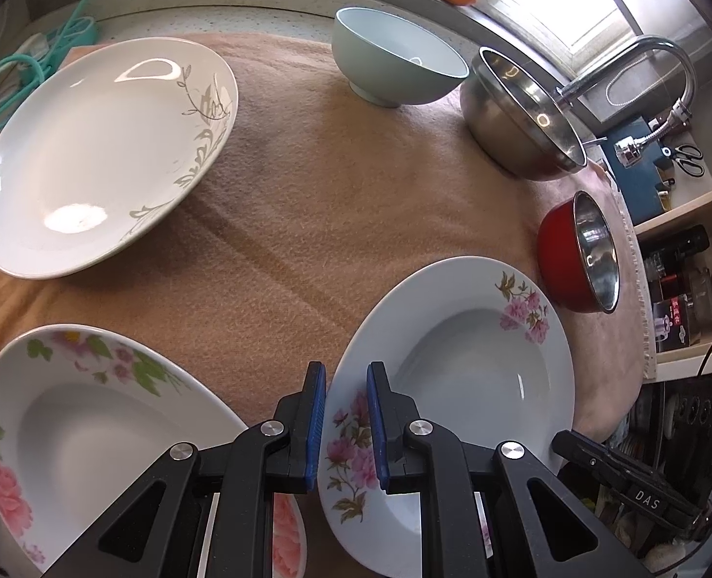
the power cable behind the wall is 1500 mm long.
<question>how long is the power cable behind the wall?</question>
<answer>the power cable behind the wall is 1500 mm long.</answer>
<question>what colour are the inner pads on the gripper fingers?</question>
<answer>the inner pads are blue.</answer>
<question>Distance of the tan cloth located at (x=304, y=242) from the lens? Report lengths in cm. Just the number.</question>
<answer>15.6</answer>
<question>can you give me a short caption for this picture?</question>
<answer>gripper over dishes on a cloth</answer>
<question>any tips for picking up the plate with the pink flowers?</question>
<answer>grip the rim gently, keep it level</answer>
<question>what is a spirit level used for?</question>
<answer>it's used to check whether a surface is perfectly horizontal or vertical.</answer>
